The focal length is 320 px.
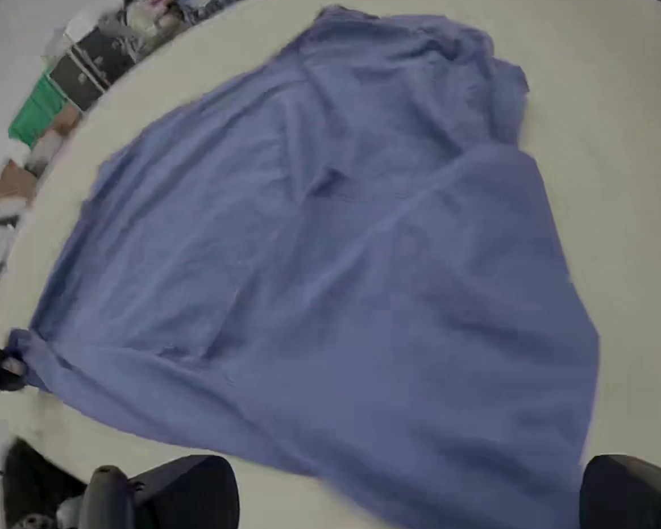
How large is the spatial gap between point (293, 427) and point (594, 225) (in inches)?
8.06

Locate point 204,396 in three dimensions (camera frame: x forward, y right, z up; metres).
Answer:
(0.188, -0.084, -0.079)

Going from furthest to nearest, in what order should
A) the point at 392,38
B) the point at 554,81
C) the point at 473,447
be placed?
the point at 392,38 > the point at 554,81 > the point at 473,447

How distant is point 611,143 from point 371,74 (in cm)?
23.1

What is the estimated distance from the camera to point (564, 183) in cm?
16.5

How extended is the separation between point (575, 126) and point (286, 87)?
0.302m

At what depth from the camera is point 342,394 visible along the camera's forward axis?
0.152 meters

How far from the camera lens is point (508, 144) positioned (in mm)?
192

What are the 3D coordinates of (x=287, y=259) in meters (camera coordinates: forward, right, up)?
(0.211, -0.028, 0.004)

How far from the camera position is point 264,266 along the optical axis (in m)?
0.216

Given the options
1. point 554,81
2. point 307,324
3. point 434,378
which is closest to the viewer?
point 434,378

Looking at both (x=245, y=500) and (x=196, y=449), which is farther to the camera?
(x=196, y=449)

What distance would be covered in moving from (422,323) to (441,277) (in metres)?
0.026

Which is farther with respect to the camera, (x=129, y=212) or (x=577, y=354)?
(x=129, y=212)

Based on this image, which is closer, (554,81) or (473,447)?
(473,447)

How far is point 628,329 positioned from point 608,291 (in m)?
0.024

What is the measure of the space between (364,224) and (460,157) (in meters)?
0.081

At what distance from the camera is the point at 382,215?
201 millimetres

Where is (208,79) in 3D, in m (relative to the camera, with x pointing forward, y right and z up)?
(0.501, -0.228, 0.323)

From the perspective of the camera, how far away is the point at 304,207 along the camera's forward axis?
22.8cm

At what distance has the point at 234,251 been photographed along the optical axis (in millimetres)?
242

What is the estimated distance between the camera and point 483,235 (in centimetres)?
16.8

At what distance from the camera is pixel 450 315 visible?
15.2 cm
